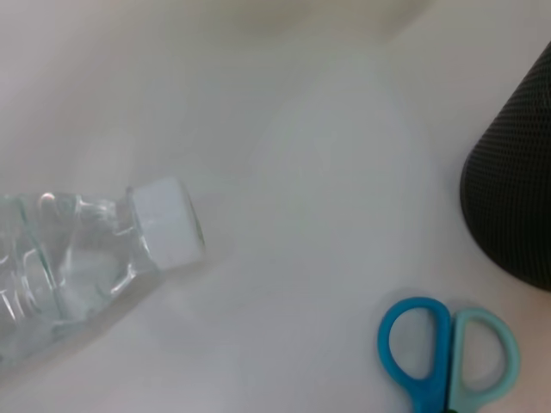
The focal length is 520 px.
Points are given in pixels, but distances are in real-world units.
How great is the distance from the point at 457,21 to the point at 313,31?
7.0 cm

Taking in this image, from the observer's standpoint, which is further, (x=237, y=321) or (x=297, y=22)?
(x=297, y=22)

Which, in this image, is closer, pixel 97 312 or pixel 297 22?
pixel 97 312

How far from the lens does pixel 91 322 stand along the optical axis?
20.9 cm

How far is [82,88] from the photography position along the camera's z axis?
0.25m

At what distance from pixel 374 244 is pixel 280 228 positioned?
40 millimetres

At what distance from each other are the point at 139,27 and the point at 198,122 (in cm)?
6.2

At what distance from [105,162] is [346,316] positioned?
0.410ft

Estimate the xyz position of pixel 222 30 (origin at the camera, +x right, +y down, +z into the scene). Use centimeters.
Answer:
(-2.9, -8.7, 25.8)

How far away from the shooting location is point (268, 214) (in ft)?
0.73

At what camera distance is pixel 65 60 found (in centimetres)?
25.3

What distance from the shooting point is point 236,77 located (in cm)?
24.9

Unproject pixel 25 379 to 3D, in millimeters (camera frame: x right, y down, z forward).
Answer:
(-98, 66, 202)

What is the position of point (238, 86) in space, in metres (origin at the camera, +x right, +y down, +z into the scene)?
(-0.020, -0.057, 0.247)

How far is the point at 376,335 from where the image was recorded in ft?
0.67

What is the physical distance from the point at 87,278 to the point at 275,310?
77mm

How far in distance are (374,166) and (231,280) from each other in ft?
0.26

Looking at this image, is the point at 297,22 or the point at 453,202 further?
the point at 297,22

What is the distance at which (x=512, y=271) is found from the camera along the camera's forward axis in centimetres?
21.0

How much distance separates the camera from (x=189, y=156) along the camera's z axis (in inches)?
9.22

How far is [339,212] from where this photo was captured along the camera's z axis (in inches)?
8.80
